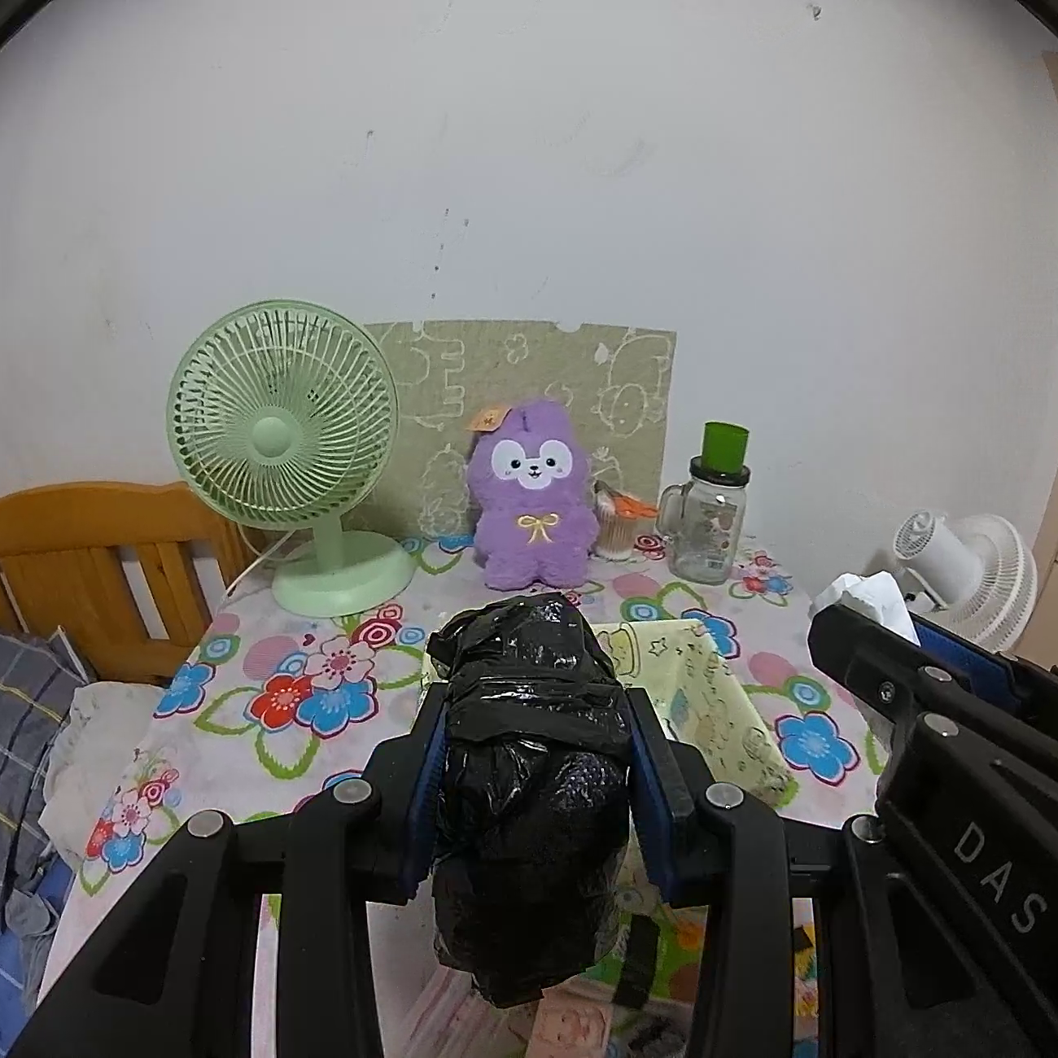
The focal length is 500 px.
Check this for me: is the purple plush rabbit wider than 7.9 centimeters?
Yep.

Going by the photo, to move the green fan at pixel 281,409 to where the white fan at pixel 946,556 is, would you go right or left?
Right.

Would a robot that picked up the green fan at pixel 281,409 and carried it to the white fan at pixel 946,556 need to move it farther from the camera or closer to the camera?
Farther.

Right or left: which way would the green lid need to move to be horizontally centred in the frame?
Left.

Would a person carrying the white fan at pixel 946,556 over to the purple plush rabbit have to move it toward the right or the left side of the photo?
Left.

What depth direction, closer to the camera or farther from it, takes the green fan at pixel 281,409 to the purple plush rabbit?
Farther.

